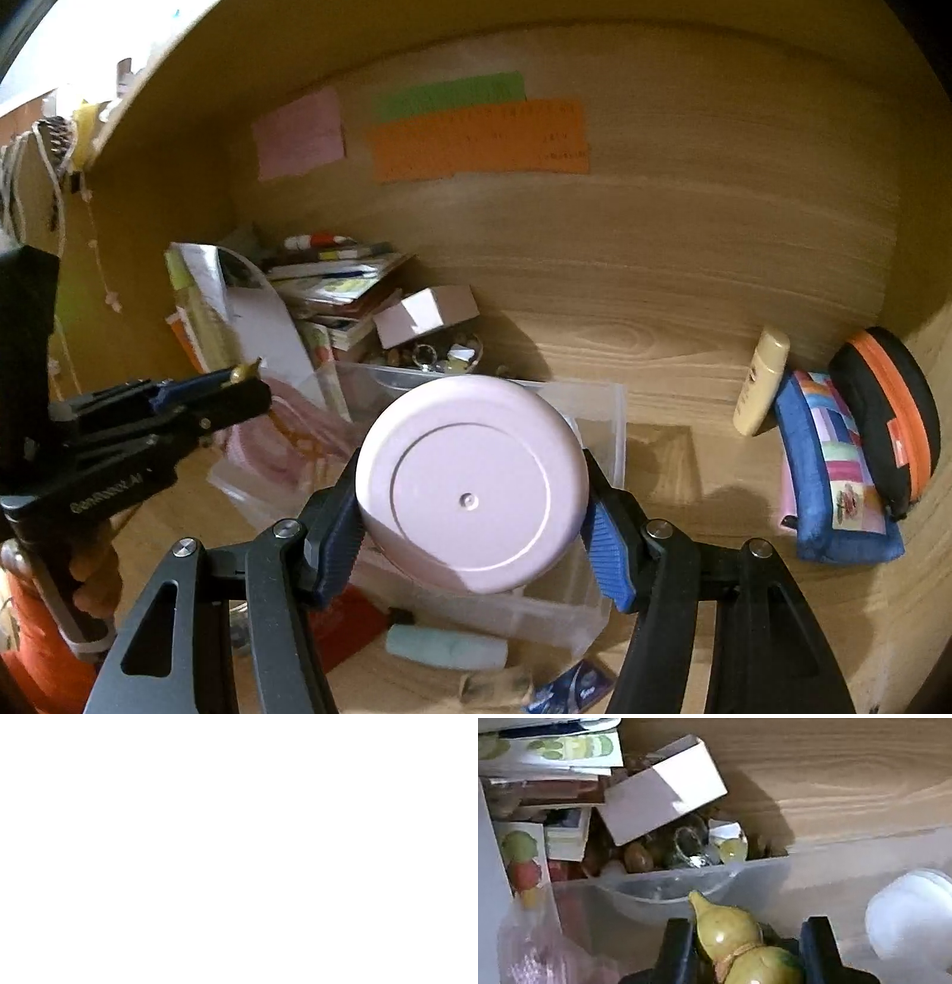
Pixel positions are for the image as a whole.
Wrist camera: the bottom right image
From end to end, how long is the white carton near (x=665, y=788)?
1: 7.2 centimeters
2: 11.3 centimeters

1

How wide is the white carton near (x=665, y=788), for grasping purposes?
1: 3.4 centimeters
2: 1.6 centimeters

1

Give me the range from the camera to the small yellow-green gourd charm near (x=756, y=978).
1: 6.1 centimeters
2: 18.0 centimeters
3: 10.5 centimeters

3

